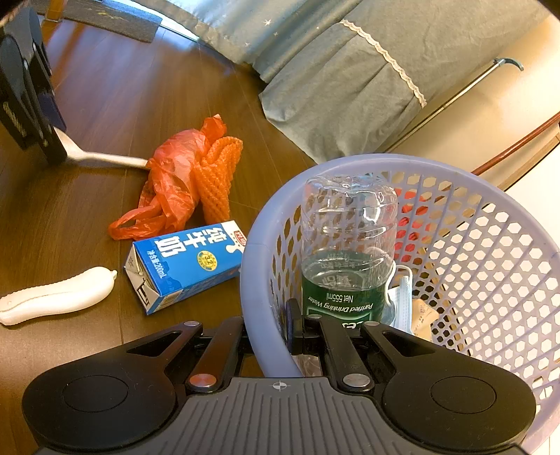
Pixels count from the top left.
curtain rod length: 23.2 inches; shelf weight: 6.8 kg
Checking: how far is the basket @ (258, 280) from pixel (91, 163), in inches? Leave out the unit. 9.2
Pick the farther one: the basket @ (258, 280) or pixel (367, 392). basket @ (258, 280)
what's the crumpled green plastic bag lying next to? the crumpled plastic bag is actually orange-red, not green, and it's lying next to an orange mesh piece.
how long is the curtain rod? the curtain rod is 23.2 inches long.
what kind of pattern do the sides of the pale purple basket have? its sides are covered in rows of small holes, like a lattice.
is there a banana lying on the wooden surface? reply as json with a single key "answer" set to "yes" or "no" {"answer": "no"}
